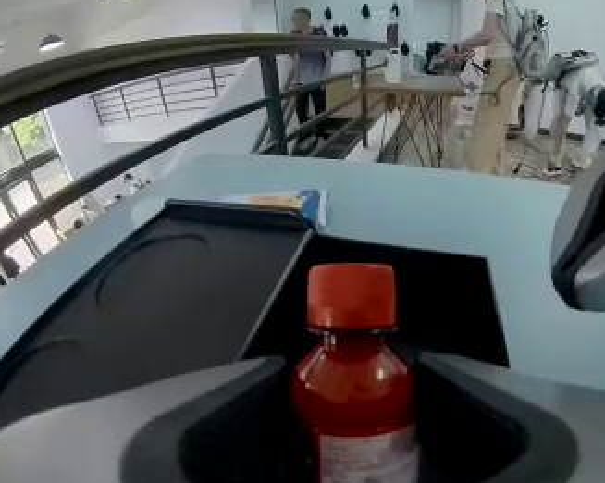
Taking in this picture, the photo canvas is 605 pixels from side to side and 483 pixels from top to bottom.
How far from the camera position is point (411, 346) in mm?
192

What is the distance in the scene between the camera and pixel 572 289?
7.9 centimetres

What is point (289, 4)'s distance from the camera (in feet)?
14.305

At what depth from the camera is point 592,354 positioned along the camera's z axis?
0.136 metres

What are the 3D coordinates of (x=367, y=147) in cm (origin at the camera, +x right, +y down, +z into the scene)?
(52.7, -79.1, 220.1)

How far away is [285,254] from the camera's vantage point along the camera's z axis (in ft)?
0.572

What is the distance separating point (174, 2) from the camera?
3748 millimetres

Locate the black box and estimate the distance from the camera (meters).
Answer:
[191,291], 0.159 meters

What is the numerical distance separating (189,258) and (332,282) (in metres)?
0.127

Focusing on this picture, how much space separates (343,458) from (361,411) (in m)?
0.017

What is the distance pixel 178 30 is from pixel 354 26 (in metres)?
3.213

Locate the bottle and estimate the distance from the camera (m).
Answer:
(354, 417), 0.074 m

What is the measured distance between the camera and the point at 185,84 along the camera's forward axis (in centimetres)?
481.3

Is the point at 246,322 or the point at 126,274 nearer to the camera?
the point at 246,322

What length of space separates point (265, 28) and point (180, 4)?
155.6 cm

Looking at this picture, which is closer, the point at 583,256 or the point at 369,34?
the point at 583,256

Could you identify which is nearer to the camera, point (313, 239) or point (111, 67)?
point (313, 239)

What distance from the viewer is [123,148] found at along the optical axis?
5650 mm

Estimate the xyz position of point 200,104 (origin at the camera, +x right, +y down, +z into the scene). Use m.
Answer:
(-1.980, -2.536, 4.885)
